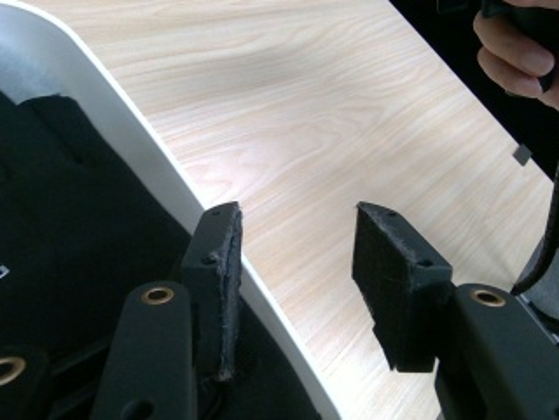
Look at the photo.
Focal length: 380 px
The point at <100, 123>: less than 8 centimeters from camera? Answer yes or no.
no

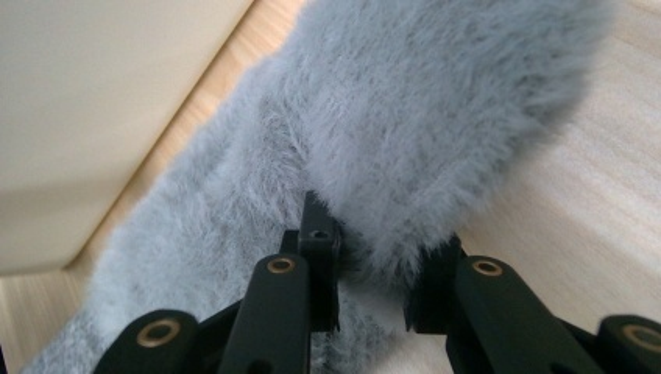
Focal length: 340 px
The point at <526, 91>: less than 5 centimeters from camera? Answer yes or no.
no

